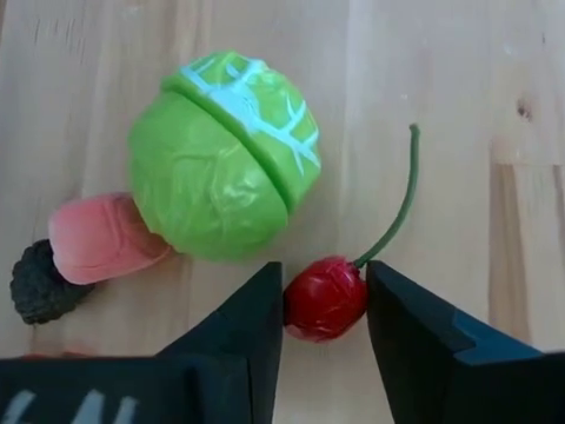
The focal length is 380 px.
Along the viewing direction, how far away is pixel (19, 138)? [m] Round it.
Approximately 0.14 metres.
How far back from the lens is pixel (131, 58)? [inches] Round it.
Approximately 5 inches.
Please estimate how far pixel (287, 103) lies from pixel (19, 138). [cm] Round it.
Approximately 11 centimetres.
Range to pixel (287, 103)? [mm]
Approximately 94 millimetres.
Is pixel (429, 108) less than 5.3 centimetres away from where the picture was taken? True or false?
False.
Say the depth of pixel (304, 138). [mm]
Approximately 96 millimetres.
